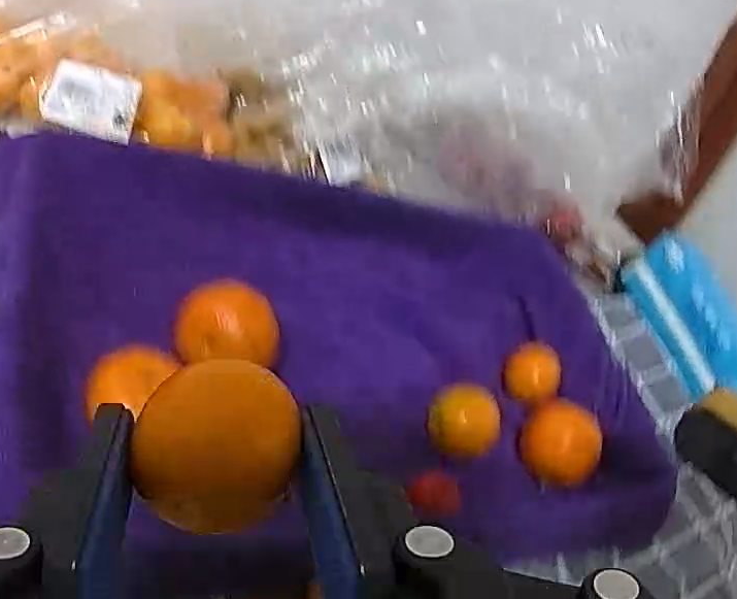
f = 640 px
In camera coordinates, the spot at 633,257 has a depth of 60.3 cm.
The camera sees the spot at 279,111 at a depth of 37.4 cm.
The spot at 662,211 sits 71.6 cm from the camera.
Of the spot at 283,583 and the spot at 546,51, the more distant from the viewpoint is the spot at 546,51.
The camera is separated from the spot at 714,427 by 17.8 cm.
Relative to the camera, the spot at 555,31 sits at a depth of 32.5 cm.
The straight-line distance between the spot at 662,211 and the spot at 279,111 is 54.1 cm.
